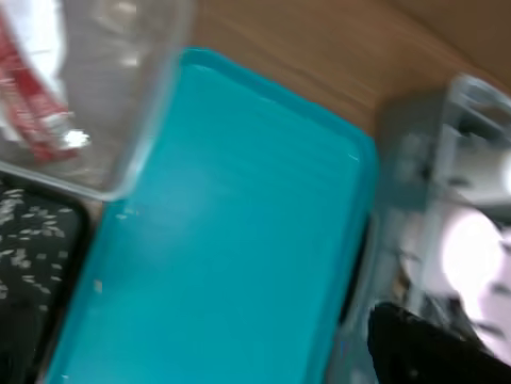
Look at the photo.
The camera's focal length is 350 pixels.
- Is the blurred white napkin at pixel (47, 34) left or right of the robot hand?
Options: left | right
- left
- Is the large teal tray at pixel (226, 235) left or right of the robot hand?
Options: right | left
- right
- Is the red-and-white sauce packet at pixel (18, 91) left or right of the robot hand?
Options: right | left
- left
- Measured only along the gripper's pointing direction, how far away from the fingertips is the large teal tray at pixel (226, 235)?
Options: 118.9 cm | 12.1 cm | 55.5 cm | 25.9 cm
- 25.9 cm
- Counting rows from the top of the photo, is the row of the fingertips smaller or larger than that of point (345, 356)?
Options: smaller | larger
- smaller
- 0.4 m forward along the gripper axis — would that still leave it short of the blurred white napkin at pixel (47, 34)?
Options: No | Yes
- No
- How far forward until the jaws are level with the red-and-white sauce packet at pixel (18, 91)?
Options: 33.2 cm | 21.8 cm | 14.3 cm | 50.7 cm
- 21.8 cm
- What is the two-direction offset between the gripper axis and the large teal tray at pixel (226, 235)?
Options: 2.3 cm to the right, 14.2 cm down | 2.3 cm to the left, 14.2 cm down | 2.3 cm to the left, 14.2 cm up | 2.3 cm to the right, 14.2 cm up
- 2.3 cm to the right, 14.2 cm down
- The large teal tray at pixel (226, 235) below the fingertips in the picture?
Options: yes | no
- no
